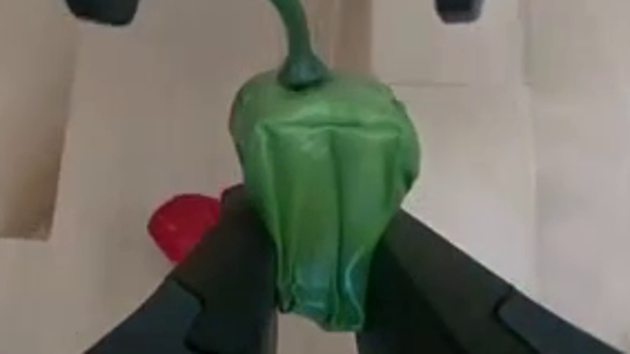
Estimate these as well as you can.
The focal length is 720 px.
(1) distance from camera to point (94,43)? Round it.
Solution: Somewhere near 9 inches.
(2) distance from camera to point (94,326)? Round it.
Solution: Somewhere near 8 inches.
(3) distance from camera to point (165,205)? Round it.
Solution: Somewhere near 8 inches.
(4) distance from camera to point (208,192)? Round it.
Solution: Somewhere near 8 inches.
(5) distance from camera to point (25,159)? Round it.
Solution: Somewhere near 9 inches.
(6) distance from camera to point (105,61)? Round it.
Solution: Somewhere near 9 inches.
